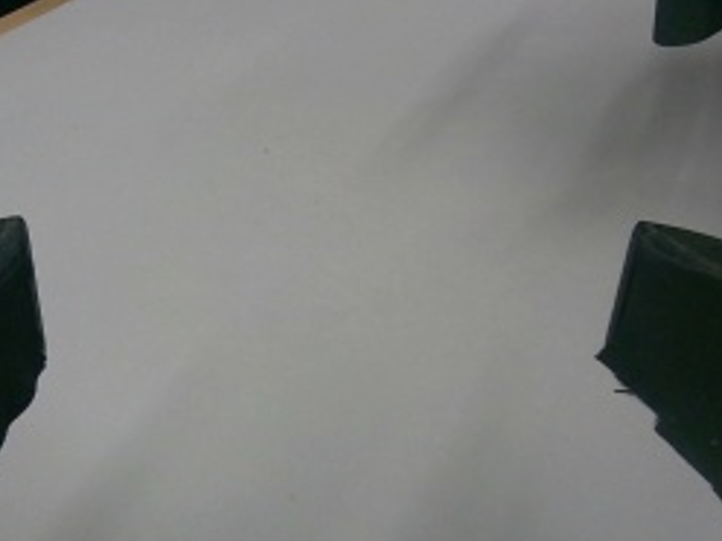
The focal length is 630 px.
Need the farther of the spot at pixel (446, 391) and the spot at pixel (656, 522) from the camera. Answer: The spot at pixel (446, 391).
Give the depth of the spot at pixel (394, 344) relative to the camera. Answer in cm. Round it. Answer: 21 cm.
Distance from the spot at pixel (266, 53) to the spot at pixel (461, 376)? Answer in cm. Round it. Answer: 26 cm.
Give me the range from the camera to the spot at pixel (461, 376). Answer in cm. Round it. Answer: 20 cm.
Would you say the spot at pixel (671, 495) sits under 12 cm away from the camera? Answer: No.
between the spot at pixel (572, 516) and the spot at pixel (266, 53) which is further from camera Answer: The spot at pixel (266, 53).
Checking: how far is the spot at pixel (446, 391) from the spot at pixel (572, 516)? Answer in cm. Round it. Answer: 5 cm.
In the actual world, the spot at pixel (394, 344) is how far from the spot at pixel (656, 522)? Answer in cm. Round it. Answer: 8 cm.
